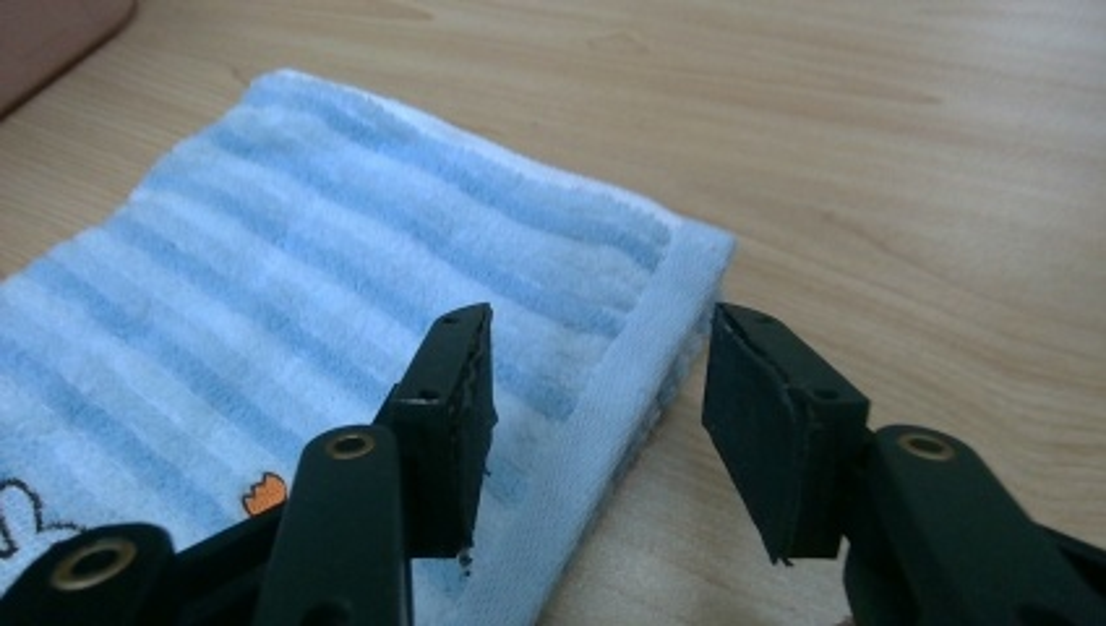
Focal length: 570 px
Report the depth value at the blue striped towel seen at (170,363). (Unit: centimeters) 12.2 centimeters.
